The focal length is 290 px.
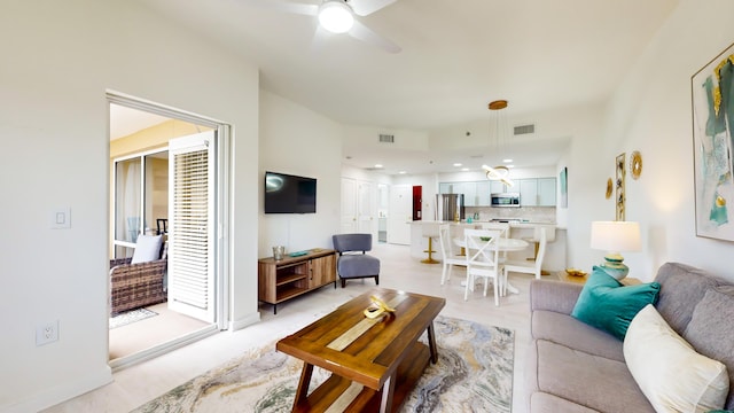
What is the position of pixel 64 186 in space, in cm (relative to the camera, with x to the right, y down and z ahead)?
(-192, -13, 182)

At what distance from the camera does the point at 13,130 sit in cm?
164

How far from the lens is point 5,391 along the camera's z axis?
162cm

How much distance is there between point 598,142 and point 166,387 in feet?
18.2

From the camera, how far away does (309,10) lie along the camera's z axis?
1752 mm

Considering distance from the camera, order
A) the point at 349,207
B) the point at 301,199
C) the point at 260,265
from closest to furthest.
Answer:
the point at 260,265 < the point at 301,199 < the point at 349,207

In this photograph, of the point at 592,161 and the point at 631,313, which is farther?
the point at 592,161

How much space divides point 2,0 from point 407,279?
499 centimetres

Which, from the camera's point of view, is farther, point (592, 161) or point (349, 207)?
point (349, 207)

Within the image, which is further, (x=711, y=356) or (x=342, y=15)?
(x=342, y=15)

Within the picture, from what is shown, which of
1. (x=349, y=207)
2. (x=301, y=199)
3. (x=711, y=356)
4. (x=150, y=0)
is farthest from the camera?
(x=349, y=207)

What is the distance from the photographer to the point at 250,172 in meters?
3.00

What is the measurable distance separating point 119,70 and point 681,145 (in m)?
3.98

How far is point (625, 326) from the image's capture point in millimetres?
1664

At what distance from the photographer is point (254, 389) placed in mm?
1917

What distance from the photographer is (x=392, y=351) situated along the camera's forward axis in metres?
1.53

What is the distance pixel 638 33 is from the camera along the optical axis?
96.1 inches

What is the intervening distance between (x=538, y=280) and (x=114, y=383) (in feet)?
10.8

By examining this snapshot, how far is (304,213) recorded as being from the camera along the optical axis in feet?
13.9

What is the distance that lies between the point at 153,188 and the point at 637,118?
626 centimetres

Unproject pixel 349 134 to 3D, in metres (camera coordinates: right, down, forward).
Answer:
(-0.32, -1.28, 5.11)

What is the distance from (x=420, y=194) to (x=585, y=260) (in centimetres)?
534

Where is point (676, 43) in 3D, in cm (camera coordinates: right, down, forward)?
(228, -121, 212)
